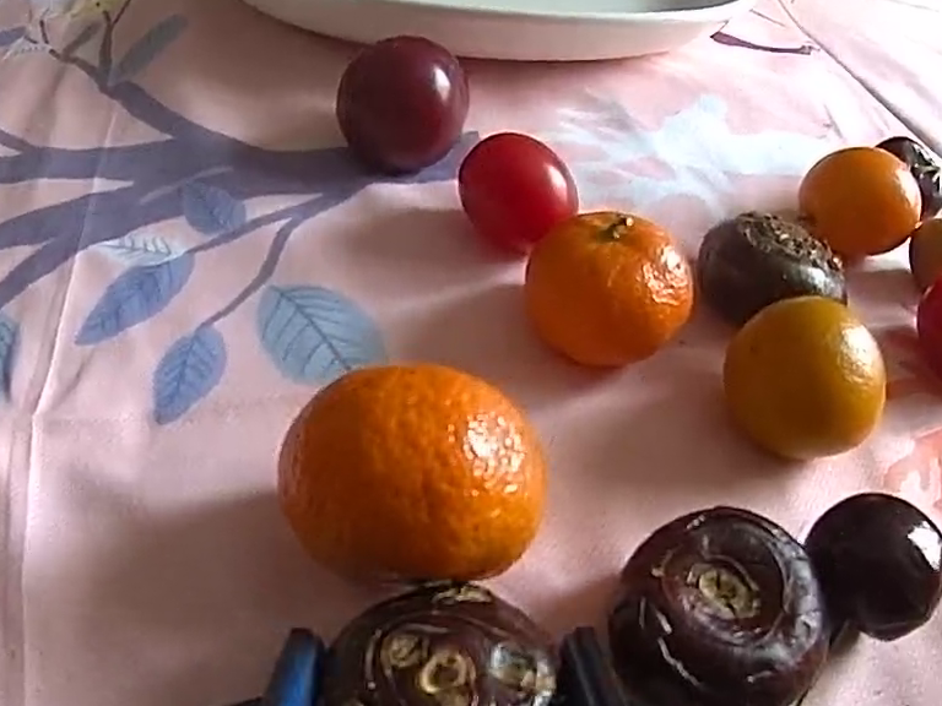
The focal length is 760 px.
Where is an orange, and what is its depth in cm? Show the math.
Location: (415, 470)
Endpoints: (279, 472), (545, 472)
Size in the image = 545 - 279 = 266 px
True size ≈ 4.2 cm
Distance = focal length × true size / size in the image = 760 × 4.2 / 266 = 12.0 cm
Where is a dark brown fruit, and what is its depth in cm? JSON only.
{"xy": [442, 680], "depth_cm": 10.5}
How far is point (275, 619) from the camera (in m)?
0.135
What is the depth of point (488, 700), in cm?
10.4
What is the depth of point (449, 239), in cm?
19.7
